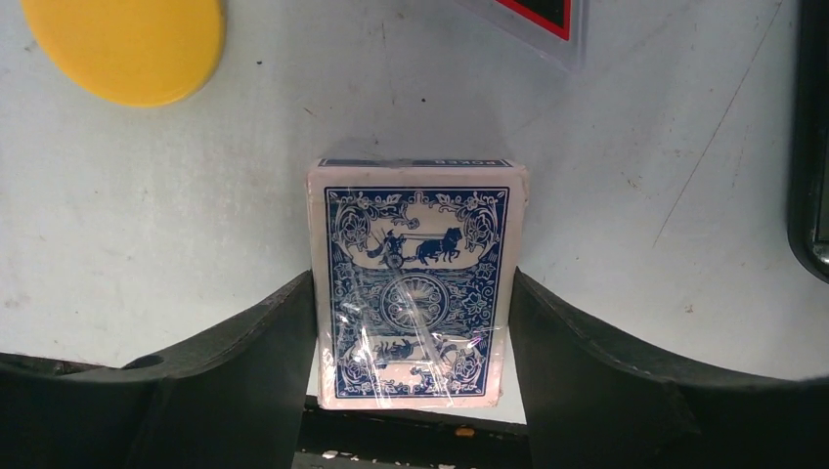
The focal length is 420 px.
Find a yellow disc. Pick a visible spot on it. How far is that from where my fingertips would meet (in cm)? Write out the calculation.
Where the fingertips would meet: pixel (413, 282), depth ≈ 14.9 cm
Yellow disc: pixel (133, 48), depth ≈ 11.8 cm
Forward = object depth - fingertip depth = 11.8 - 14.9 = -3.1 cm
Right of the fingertips ≈ -7.9 cm
Down from the fingertips ≈ -7.0 cm
Straight-line distance = √(forward² + right² + down²) = √((-3.1)² + (-7.9)² + (-7.0)²) = 11.0 cm
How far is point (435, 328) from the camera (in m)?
0.142
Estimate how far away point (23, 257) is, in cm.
14.3
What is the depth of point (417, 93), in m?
0.133
